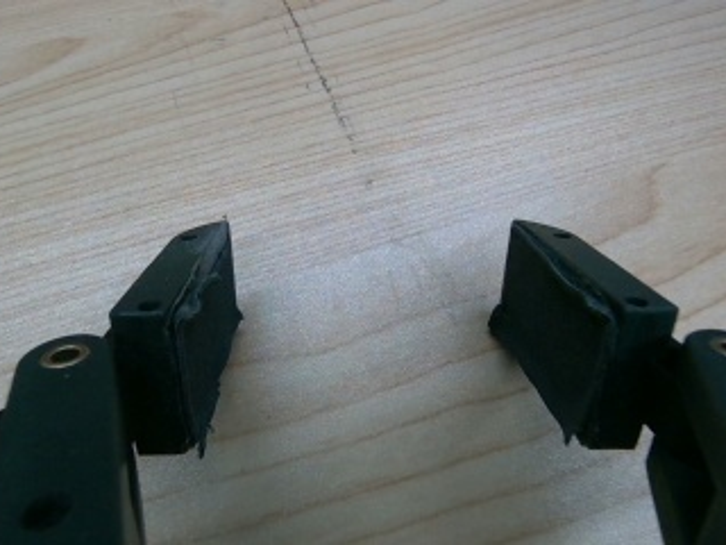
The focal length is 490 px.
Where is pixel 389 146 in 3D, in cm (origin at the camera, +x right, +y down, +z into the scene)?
(0.7, -3.3, 13.0)

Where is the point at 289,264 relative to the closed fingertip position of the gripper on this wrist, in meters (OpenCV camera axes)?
(-0.016, 0.003, 0.005)

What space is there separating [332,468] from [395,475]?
0.48 inches

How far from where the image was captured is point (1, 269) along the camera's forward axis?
0.109m

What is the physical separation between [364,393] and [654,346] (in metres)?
0.053

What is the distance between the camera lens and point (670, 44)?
0.502 ft

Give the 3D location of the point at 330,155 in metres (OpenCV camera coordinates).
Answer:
(-0.009, -0.030, 0.127)

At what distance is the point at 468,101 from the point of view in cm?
13.8

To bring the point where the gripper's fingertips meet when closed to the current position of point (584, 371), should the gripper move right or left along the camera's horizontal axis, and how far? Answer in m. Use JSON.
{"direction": "right", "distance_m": 0.034}

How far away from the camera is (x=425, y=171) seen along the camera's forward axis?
0.126 m

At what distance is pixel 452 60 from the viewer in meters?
0.145

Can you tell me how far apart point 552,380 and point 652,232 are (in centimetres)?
6.1

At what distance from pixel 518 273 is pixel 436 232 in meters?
0.030

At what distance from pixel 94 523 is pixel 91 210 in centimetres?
9.3

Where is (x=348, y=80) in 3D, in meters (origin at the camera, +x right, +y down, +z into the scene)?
(-0.004, -0.054, 0.140)

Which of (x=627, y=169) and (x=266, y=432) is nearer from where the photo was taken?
(x=266, y=432)

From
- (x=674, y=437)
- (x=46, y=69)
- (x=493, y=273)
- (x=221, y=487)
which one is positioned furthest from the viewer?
(x=46, y=69)

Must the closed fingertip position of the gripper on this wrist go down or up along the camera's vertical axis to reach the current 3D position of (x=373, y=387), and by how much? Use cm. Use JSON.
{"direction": "down", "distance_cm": 2.8}

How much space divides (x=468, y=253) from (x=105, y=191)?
0.295 feet

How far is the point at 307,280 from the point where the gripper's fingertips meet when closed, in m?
0.014

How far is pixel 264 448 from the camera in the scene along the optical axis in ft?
0.310

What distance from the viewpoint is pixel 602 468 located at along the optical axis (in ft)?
0.317

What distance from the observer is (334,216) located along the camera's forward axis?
0.119 meters

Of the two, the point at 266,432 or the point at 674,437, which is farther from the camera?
the point at 266,432

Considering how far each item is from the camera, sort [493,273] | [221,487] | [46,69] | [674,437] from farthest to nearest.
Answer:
[46,69]
[493,273]
[221,487]
[674,437]

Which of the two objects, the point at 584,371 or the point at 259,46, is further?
the point at 259,46

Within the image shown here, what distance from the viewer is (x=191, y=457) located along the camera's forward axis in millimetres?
93
